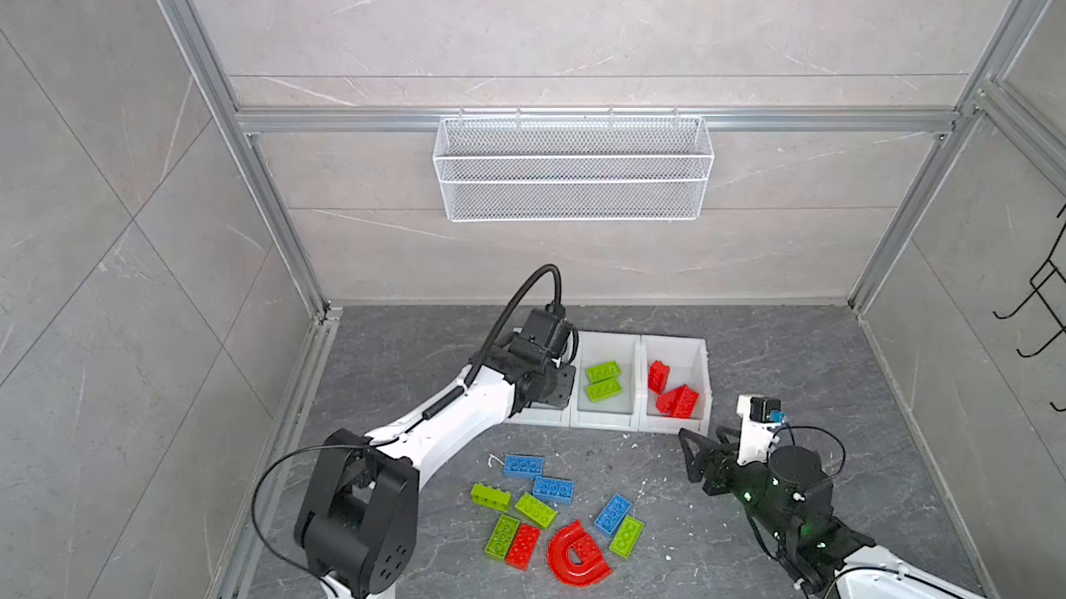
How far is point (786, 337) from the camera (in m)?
1.180
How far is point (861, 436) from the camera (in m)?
1.028
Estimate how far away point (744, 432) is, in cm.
74.2
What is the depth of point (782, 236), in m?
1.145
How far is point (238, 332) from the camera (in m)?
0.980
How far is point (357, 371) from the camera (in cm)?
111.9
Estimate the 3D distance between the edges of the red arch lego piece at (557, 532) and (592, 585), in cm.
9.4
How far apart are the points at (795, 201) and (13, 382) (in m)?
1.161
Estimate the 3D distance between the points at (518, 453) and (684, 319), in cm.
46.7
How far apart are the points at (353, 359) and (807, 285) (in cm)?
98.0
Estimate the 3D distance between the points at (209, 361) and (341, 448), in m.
0.554
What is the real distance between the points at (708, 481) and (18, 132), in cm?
87.6
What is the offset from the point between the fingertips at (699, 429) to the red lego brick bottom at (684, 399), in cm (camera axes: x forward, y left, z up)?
17.7, -1.4, 3.1
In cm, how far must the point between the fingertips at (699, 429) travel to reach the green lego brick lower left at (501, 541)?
35.1
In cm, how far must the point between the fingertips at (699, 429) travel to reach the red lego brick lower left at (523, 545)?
32.3
